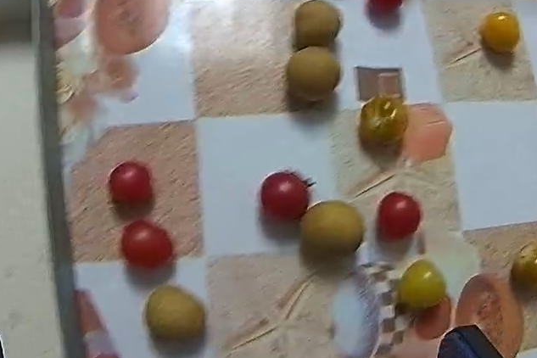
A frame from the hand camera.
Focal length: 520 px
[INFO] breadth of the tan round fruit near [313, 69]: 2.6 cm
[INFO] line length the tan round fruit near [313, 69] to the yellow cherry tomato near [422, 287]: 10.9 cm
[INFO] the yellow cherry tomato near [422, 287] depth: 21.5 cm
